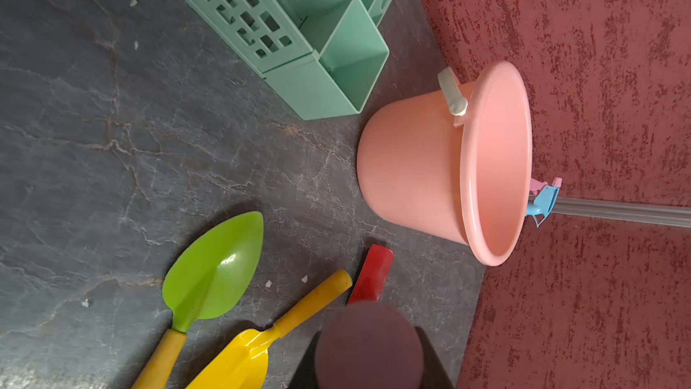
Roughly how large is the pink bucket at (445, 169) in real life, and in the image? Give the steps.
Physical size ≈ 24.9 cm
Edges: (357, 163), (531, 163)
Apparent size = 531 − 357 = 174 px
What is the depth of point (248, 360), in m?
0.29
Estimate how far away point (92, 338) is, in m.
0.21
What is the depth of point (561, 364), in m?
0.65
